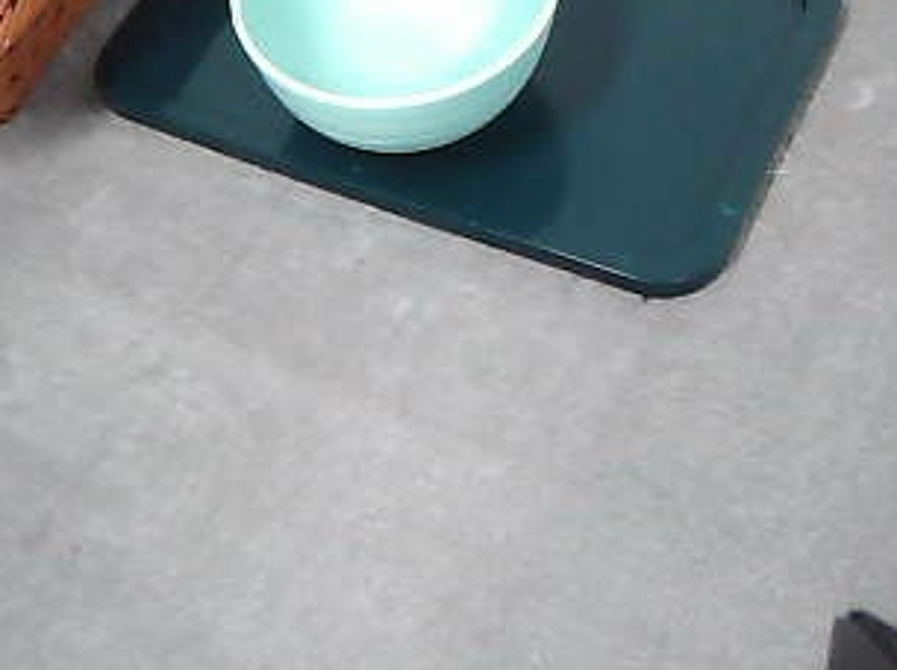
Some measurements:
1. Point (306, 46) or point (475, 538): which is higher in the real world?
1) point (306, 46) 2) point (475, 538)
1) point (306, 46)
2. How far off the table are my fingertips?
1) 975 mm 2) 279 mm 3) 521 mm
2) 279 mm
